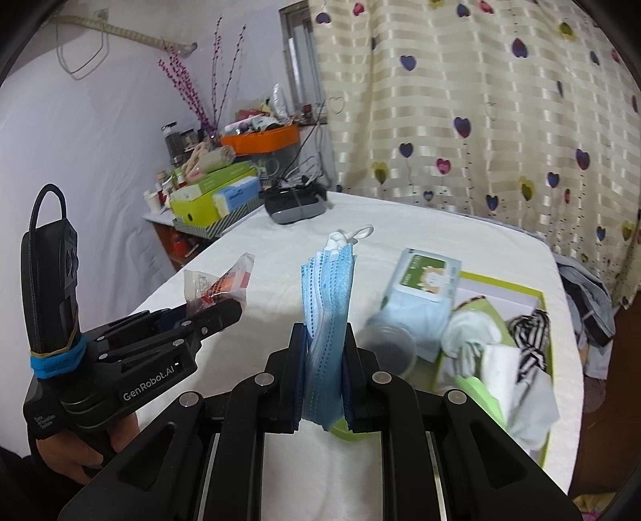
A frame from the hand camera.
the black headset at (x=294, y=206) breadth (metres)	0.08
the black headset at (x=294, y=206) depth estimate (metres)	0.56
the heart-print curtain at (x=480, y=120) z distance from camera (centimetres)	46
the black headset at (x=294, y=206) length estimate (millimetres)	150
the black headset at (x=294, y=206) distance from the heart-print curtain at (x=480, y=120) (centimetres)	55
